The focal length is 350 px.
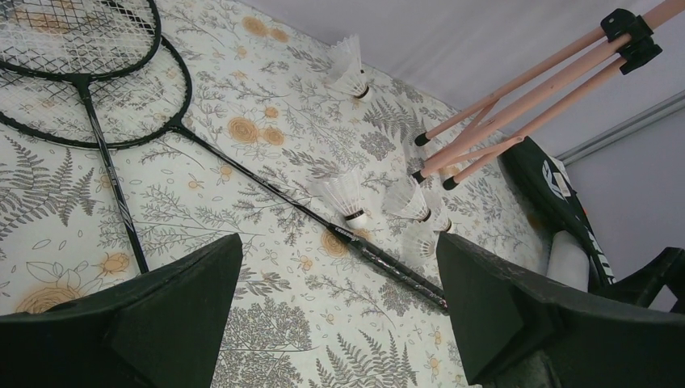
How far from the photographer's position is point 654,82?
730mm

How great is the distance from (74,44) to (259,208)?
0.26 m

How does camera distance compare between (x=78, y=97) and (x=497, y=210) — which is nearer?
(x=78, y=97)

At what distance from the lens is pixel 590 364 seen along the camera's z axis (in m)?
0.06

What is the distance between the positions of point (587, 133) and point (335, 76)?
2.353 ft

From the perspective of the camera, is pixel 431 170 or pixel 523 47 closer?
pixel 431 170

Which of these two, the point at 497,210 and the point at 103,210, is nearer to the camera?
the point at 103,210

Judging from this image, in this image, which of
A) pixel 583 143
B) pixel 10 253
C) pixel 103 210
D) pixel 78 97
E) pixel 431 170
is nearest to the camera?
pixel 10 253

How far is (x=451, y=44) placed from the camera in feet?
2.10

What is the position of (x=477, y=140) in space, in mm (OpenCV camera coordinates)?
(186, -80, 482)

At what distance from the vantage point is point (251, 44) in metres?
0.51

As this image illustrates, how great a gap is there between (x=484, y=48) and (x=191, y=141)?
0.55m

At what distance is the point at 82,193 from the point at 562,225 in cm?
78.4

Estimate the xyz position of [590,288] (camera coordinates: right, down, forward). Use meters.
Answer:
(0.461, 0.169, 0.644)

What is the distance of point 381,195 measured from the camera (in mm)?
522

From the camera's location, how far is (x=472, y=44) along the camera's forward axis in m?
0.64

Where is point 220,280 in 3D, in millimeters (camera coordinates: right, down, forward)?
(-42, 28, 118)

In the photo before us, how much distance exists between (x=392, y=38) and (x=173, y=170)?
0.45 meters

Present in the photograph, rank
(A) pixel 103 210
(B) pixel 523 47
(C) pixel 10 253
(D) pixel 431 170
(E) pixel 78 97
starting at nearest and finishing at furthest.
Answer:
(C) pixel 10 253, (A) pixel 103 210, (E) pixel 78 97, (D) pixel 431 170, (B) pixel 523 47

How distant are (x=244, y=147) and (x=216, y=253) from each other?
33.5cm

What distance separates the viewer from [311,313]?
382 mm

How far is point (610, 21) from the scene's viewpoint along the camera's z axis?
1.240 ft

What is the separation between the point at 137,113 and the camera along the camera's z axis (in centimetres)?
37.6
